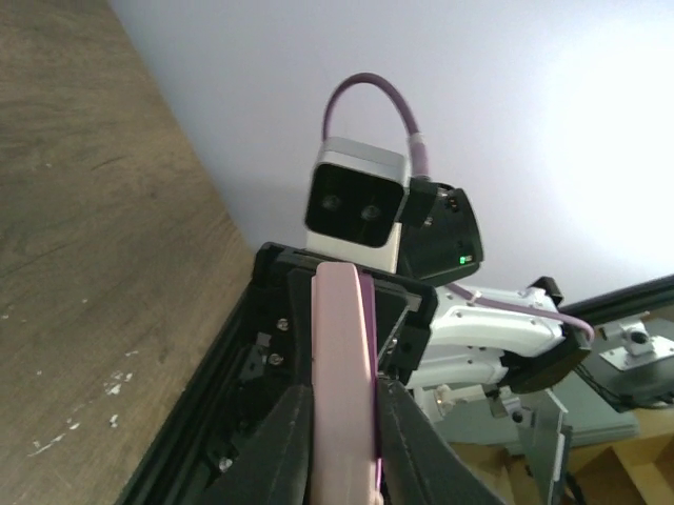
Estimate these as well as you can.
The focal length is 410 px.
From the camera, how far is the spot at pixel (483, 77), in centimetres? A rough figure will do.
62
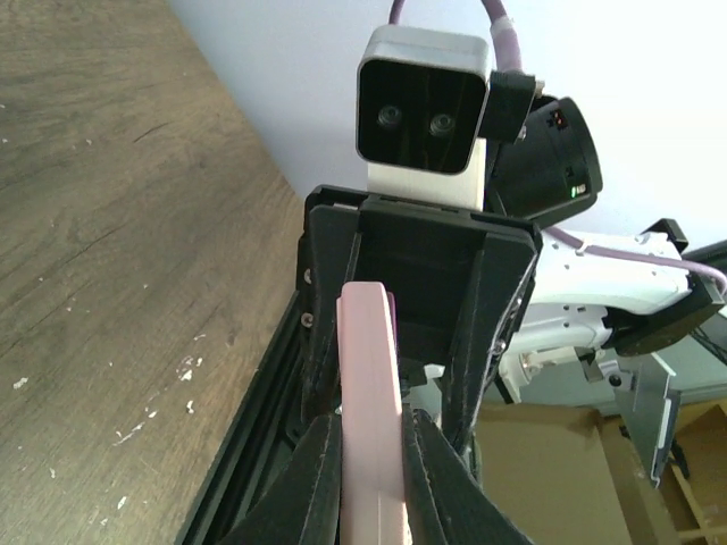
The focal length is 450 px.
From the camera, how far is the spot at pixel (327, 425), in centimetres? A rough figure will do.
8
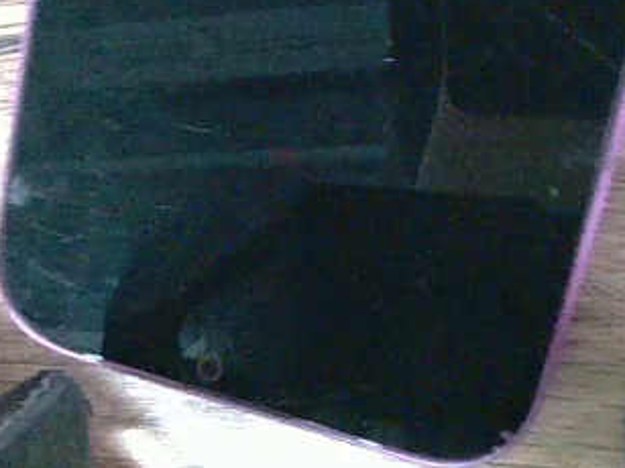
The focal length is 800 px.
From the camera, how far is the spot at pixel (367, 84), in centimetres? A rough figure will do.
9
